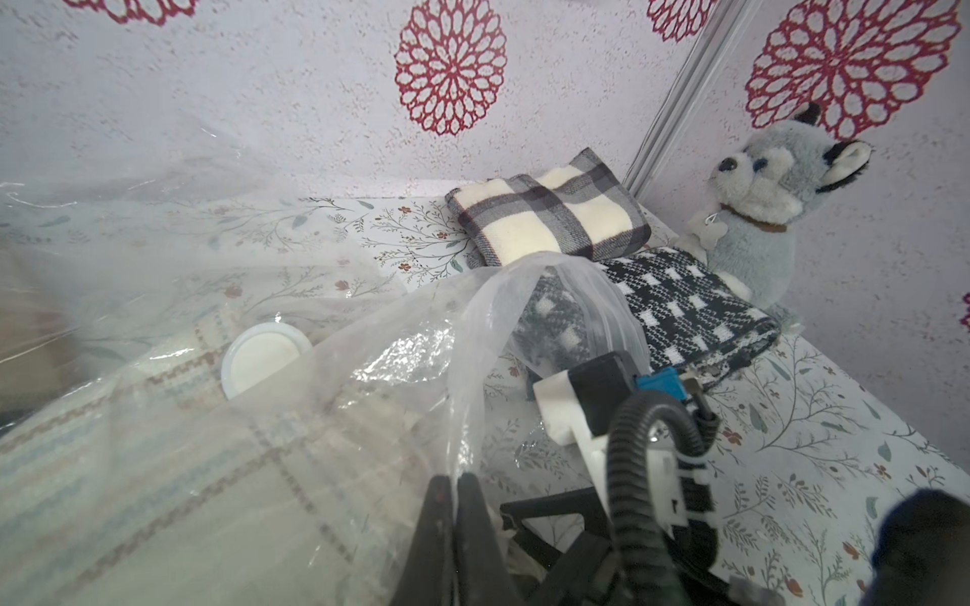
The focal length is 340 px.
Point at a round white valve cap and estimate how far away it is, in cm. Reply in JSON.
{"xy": [264, 357], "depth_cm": 25.9}
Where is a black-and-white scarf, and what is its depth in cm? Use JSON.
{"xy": [682, 315], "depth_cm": 35.9}
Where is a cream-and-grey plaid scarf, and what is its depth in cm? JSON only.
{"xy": [550, 220], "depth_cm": 43.8}
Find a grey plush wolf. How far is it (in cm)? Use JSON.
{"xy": [761, 209], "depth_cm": 39.4}
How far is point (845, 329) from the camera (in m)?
0.48
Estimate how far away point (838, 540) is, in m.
0.29
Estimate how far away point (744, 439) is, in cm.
33.8
